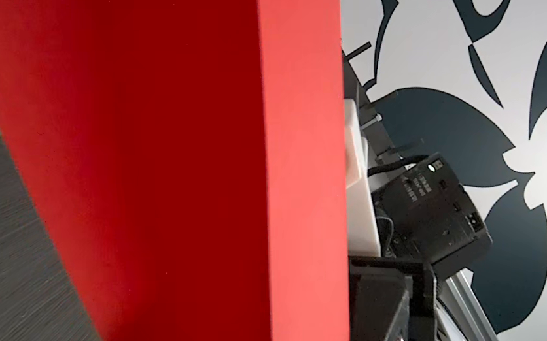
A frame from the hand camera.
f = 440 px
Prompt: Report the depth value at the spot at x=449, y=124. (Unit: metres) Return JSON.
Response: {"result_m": 0.699}

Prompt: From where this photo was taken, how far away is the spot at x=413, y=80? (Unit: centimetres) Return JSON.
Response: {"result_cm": 69.6}

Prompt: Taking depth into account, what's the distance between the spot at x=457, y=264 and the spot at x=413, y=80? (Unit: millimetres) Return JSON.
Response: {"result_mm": 478}

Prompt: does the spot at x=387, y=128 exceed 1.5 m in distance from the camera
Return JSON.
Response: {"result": false}

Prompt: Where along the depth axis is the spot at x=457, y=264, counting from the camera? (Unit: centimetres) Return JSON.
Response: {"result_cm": 27.0}

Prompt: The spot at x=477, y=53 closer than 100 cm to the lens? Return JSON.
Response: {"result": true}

